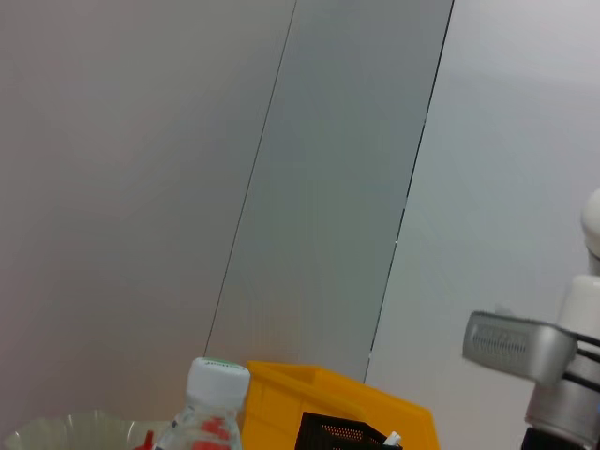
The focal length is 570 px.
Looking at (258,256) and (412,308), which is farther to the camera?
(412,308)

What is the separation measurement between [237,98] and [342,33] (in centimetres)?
23.1

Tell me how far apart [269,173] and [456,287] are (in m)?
0.422

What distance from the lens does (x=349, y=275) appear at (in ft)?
2.995

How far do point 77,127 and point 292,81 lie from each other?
31.1cm

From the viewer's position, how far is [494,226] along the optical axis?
0.951 meters

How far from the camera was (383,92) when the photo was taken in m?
0.917

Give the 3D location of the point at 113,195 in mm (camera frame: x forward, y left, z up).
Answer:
(551, 172, 30)

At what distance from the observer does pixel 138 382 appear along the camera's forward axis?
60.7 cm

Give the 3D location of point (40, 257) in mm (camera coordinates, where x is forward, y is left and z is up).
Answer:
(502, 220, -27)

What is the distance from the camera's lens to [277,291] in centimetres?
77.0

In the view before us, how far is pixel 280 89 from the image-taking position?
719 mm

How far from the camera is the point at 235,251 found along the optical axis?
0.696 metres

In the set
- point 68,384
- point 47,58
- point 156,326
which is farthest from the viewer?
point 156,326

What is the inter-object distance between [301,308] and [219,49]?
0.379 m

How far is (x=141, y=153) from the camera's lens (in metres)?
0.569

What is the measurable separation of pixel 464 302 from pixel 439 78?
16.06 inches

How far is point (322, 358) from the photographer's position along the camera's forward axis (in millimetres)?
884

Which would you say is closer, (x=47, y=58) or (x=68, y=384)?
(x=47, y=58)

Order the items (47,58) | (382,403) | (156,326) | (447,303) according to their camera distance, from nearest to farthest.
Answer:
(47,58) → (156,326) → (382,403) → (447,303)

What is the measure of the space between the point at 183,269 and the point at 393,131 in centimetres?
48.2

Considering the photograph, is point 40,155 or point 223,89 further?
point 223,89

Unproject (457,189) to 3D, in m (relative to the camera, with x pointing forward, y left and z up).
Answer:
(0.990, -0.286, 0.064)
